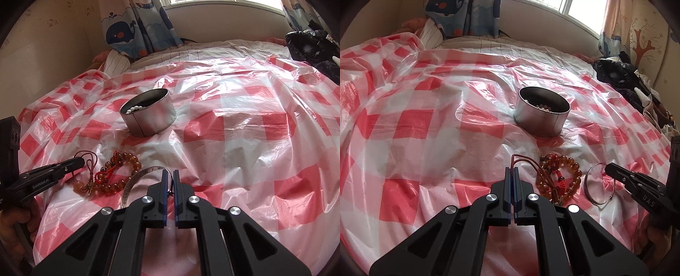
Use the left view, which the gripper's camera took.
How wide is the round metal tin at (148, 122) from the gripper's point of view? I need it in cm. Number only. 8.8
Let me know the depth of the round metal tin at (148, 122). I need it in cm. Number only. 20.5
